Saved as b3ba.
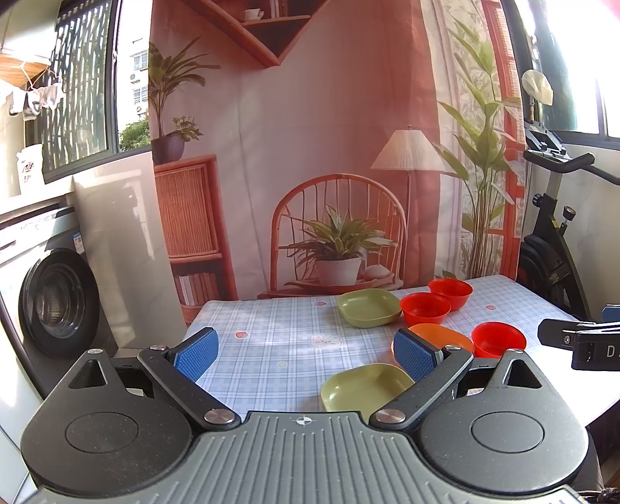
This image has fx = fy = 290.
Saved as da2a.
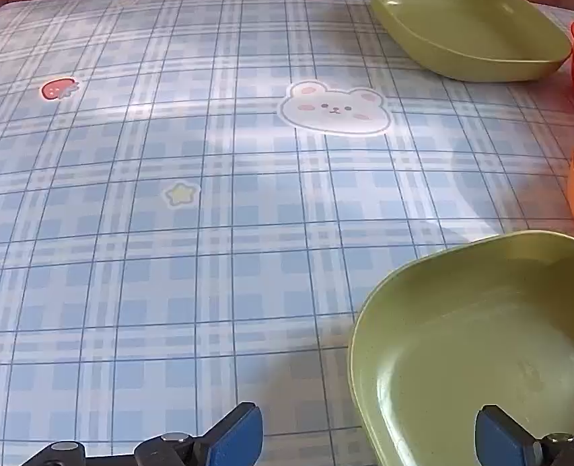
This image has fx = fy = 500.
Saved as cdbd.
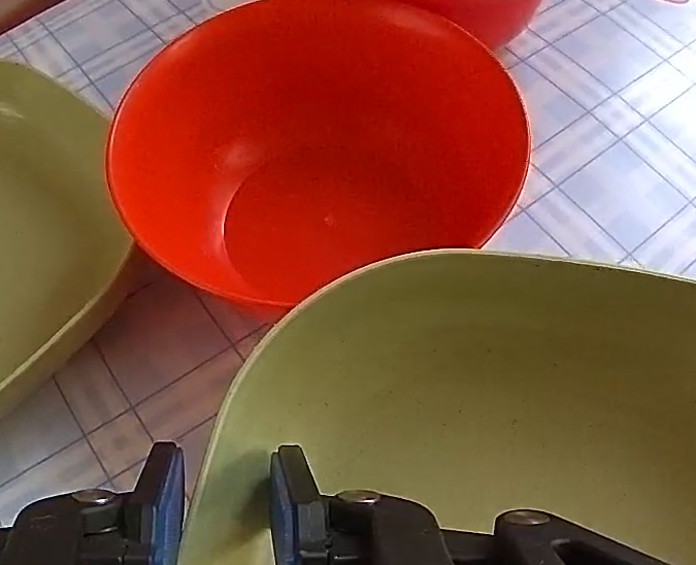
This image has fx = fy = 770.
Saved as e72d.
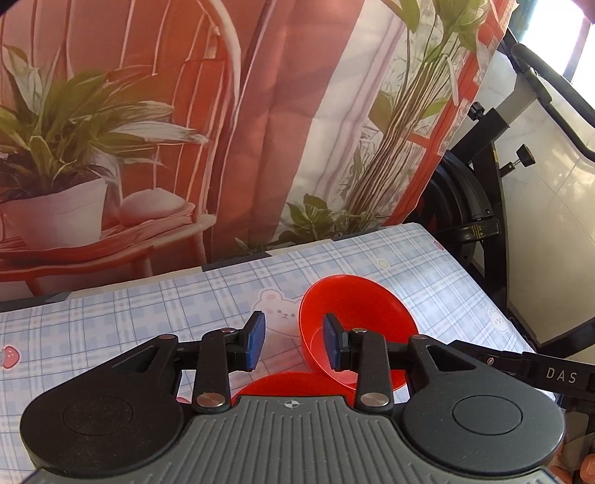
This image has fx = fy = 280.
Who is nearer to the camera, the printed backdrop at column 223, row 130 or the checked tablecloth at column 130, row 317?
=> the checked tablecloth
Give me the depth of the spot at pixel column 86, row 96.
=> 16.3 centimetres
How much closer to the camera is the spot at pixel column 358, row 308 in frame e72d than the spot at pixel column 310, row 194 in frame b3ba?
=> 52.4 centimetres
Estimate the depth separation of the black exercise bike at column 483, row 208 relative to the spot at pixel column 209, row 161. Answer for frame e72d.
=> 24.6 centimetres
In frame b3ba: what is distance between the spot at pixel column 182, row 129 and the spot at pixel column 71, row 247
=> 95.5 centimetres
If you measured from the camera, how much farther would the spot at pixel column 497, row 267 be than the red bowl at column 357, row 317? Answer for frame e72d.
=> 29.5 centimetres
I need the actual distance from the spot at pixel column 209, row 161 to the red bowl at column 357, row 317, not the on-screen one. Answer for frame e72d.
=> 23.8 centimetres
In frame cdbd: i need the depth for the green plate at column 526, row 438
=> 15.6 centimetres
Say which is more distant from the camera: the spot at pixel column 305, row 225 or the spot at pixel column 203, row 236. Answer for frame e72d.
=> the spot at pixel column 305, row 225
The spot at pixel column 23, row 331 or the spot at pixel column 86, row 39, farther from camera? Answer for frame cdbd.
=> the spot at pixel column 86, row 39
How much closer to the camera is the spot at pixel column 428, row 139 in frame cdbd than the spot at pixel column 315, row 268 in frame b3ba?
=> 62.3 centimetres
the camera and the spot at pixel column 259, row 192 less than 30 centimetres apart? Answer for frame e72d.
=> no
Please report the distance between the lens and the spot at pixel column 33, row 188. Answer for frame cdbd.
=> 24.6 centimetres
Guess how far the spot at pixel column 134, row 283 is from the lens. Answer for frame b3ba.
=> 131.2 centimetres
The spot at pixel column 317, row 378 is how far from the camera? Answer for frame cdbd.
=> 15.3 centimetres
